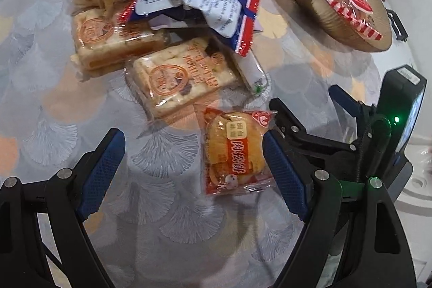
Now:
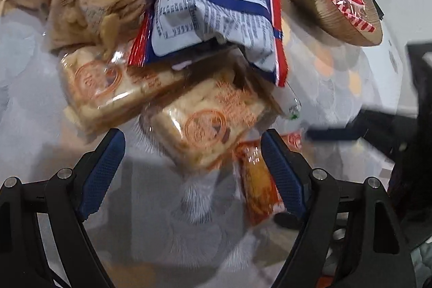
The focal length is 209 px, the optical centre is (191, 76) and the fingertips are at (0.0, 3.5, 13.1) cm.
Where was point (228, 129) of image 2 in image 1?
[189, 84]
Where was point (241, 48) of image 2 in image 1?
[202, 14]
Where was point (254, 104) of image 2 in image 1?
[222, 72]
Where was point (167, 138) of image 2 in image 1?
[136, 81]
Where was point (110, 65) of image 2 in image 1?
[108, 22]
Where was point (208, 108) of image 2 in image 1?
[175, 64]
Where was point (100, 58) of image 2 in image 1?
[102, 16]
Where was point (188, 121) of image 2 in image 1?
[154, 69]
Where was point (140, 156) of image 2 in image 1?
[118, 98]
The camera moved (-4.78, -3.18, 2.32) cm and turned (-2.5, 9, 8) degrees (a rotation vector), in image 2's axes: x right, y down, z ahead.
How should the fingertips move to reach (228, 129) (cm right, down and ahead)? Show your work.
Match in image 1: (189, 84)
Lens distortion: small
With the camera's turn undone = (189, 84) rotated by (2.5, -9, -8) degrees = (156, 77)
Shift in x = 156 − 228 = -72 px
Pixels from centre = 156 − 191 = -35 px
Depth = (focal length × move right − pixels from centre × move ahead) / shift = (209 × (-4.78) − (-35) × 2.32) / (-72) = (-999.02 − (-81.2)) / (-72) = -917.82 / (-72) = 12.7 cm
Right of the camera ≈ 2.4 cm
Down from the camera ≈ 3.4 cm
From the fingertips = (right, down, depth) − fingertips = (2.4, 3.4, 12.7) − (0.0, 3.5, 13.1) = (2.4, -0.1, -0.4) cm
Between the fingers? maybe
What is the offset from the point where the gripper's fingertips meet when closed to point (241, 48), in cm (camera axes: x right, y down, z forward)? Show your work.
Match in image 1: (202, 14)
Lens distortion: small
With the camera's turn undone = (202, 14) rotated by (2.5, -9, -8) degrees = (159, 5)
Shift in x = 159 − 241 = -82 px
Pixels from centre = 159 − 191 = -32 px
Depth = (focal length × move right − pixels from centre × move ahead) / shift = (209 × (-4.78) − (-32) × 2.32) / (-82) = (-999.02 − (-74.24)) / (-82) = -924.78 / (-82) = 11.3 cm
Right of the camera = (x − centre x) × depth / focal length = (241 − 191) × 11.3 / 209 = 2.7 cm
Down from the camera = (y − centre y) × depth / focal length = (48 − 76) × 11.3 / 209 = -1.5 cm
From the fingertips = (right, down, depth) − fingertips = (2.7, -1.5, 11.3) − (0.0, 3.5, 13.1) = (2.7, -5.0, -1.8) cm
Between the fingers? no
